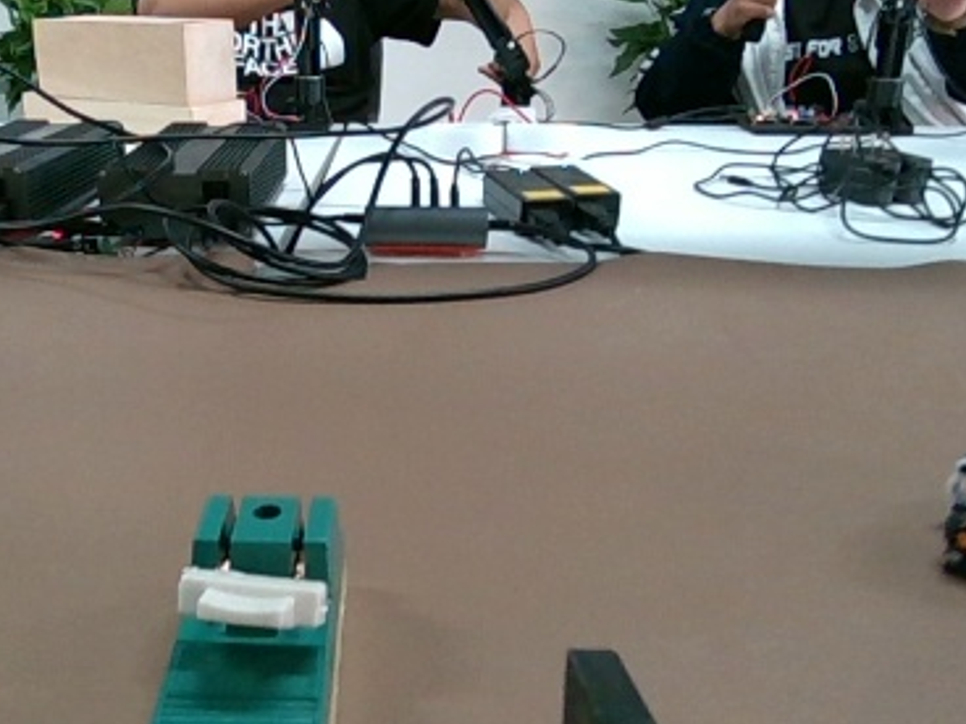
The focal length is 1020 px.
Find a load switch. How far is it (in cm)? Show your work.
Pixel: (248, 678)
Edge pixels: (167, 676), (337, 688)
Span in the image = √((337 − 167)² + (688 − 676)²) = 170 px
Actual span ≈ 4.4 cm
Distance from the camera = focal length × actual span / span in the image = 1020 × 4.4 / 170 = 26.4 cm
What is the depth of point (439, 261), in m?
0.73
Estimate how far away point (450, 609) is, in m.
0.34
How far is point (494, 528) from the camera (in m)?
0.39
